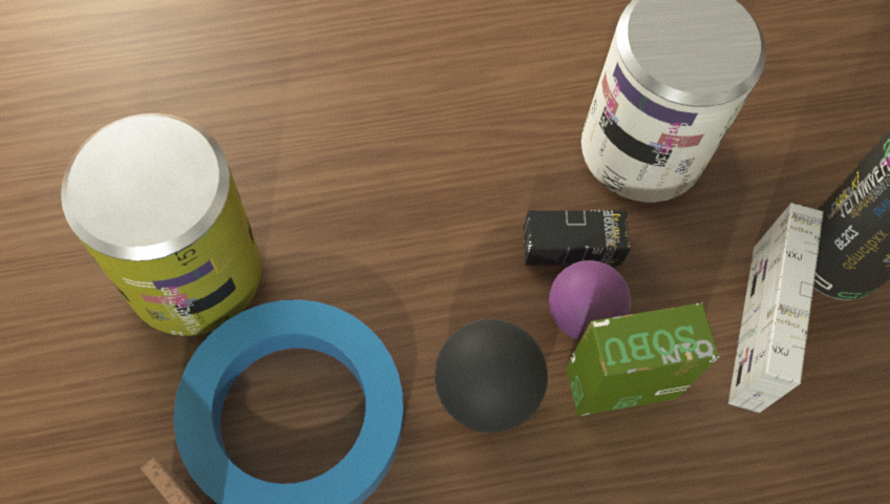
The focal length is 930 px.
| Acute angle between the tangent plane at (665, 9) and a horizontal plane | 0 degrees |
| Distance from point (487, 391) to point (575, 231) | 114 mm |
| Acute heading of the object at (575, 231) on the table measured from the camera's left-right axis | 1 degree |
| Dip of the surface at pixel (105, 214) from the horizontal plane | 0 degrees |
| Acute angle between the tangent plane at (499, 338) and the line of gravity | 67 degrees |
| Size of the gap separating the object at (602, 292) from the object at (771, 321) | 64 mm |
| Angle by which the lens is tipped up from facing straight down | 24 degrees |
